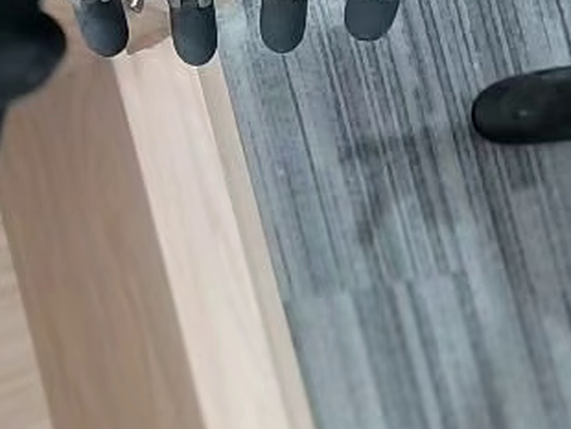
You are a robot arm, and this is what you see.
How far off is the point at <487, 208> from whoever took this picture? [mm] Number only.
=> 614
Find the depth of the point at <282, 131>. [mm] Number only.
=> 667
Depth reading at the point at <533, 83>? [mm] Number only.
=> 573
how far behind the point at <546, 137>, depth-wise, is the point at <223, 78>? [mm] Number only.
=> 90
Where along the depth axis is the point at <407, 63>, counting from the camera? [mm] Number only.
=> 618
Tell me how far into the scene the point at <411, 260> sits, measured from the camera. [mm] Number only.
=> 643
